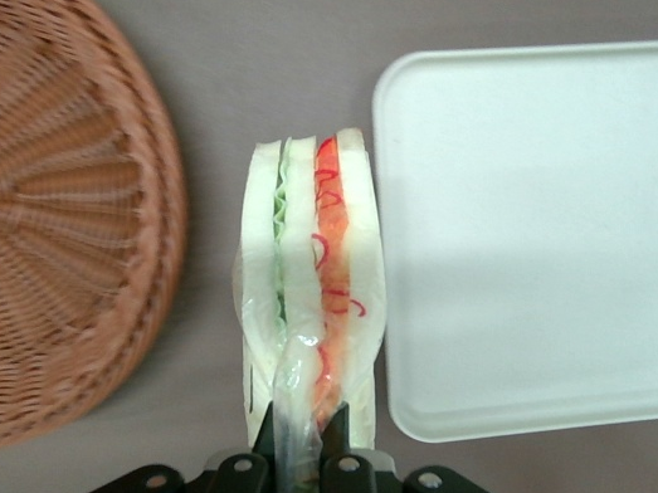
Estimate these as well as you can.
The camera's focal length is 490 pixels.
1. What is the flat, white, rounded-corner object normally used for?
It is a tray, normally used for holding or carrying things such as food.
2. What's the distance to the sandwich at <312, 288> from the camera position (centimetres)?
15.5 centimeters
3. the depth at the cream tray at <570, 227> (centimetres)?
33.4 centimeters
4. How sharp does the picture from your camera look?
It is slightly soft, with fine details a little blurred.
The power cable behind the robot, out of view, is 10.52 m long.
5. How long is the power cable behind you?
The power cable is 10.52 m long.
6. Can you see whether the spot at pixel <239, 294> or the spot at pixel <326, 71> is farther from the camera?
The spot at pixel <326, 71>
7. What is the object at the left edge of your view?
It is a round, brown woven wicker basket.
8. depth from camera for the reddish-brown wicker basket at <42, 200>
[centimetres]
30.4 centimeters
